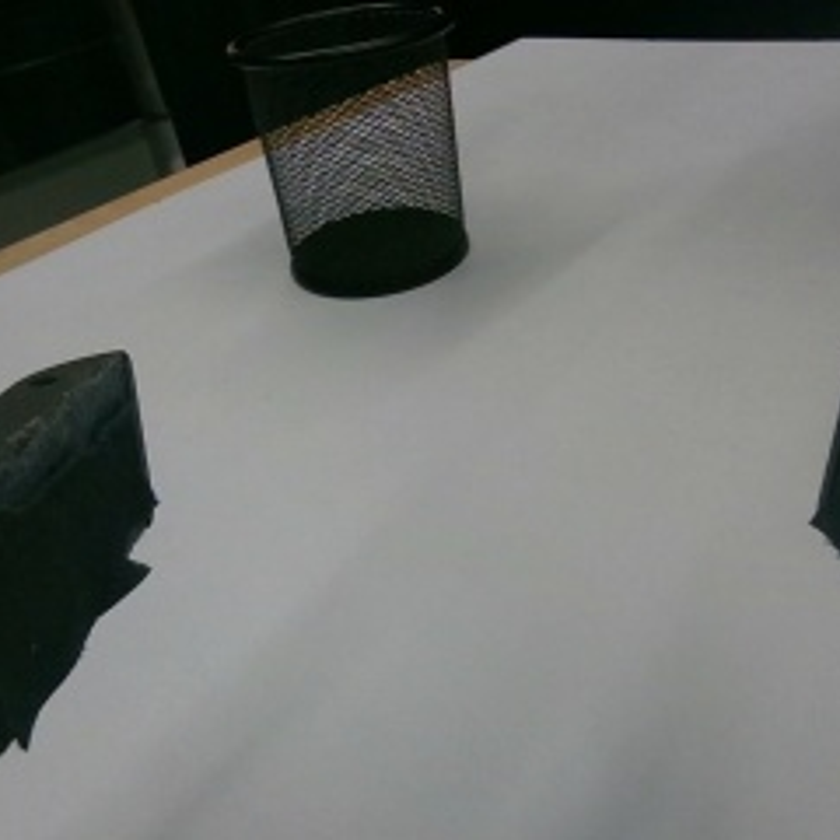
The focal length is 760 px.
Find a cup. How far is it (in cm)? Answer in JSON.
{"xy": [341, 64], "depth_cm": 26.8}
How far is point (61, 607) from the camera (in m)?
0.076
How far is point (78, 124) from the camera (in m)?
1.670
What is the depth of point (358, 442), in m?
0.246
